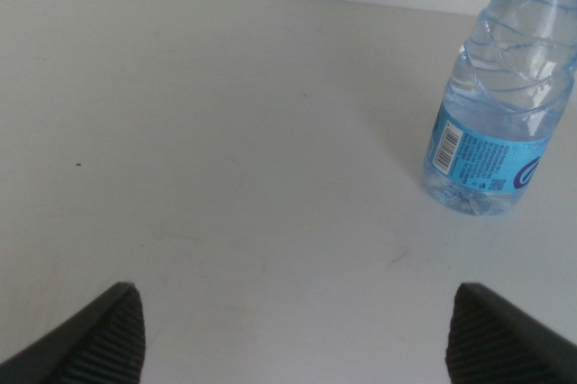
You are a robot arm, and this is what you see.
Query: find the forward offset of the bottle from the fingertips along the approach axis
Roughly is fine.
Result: 17 cm more.
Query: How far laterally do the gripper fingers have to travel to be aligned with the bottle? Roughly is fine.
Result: Close to 12 cm to the right.
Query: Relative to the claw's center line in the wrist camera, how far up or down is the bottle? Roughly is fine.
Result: About 2 cm up.
